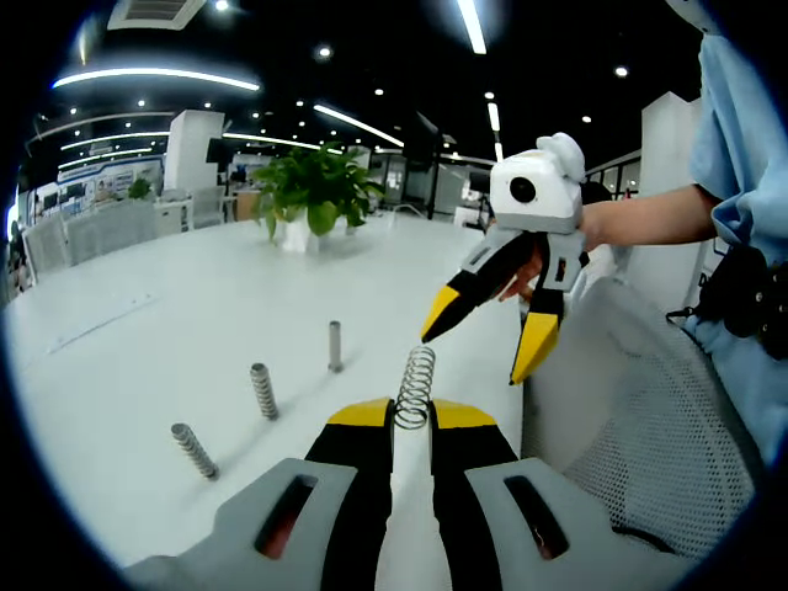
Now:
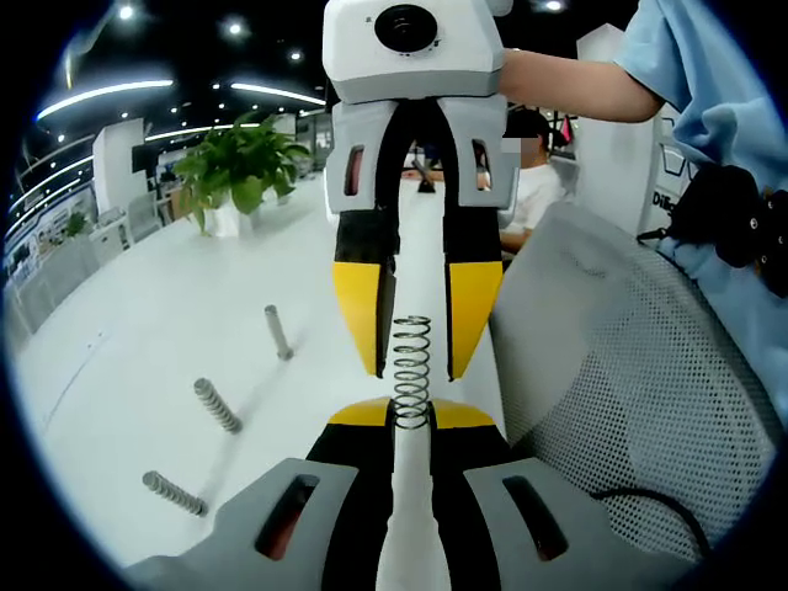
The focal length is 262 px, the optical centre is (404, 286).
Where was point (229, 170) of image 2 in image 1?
[309, 190]
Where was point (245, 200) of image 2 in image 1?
[319, 222]
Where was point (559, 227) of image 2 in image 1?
[602, 304]
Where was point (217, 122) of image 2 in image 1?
[294, 138]
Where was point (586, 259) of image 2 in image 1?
[620, 333]
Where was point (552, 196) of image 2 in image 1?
[603, 271]
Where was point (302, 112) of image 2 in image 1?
[377, 148]
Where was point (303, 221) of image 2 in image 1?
[367, 254]
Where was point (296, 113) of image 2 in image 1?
[371, 148]
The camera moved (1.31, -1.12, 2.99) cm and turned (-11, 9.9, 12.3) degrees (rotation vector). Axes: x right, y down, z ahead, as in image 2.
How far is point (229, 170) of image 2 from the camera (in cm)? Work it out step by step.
In image 1: (309, 190)
Lens distortion: too large to triangulate
Depth by eye: about 42.4 cm
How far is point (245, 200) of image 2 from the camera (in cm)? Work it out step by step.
In image 1: (319, 222)
Lens distortion: too large to triangulate
Depth by eye: about 47.2 cm
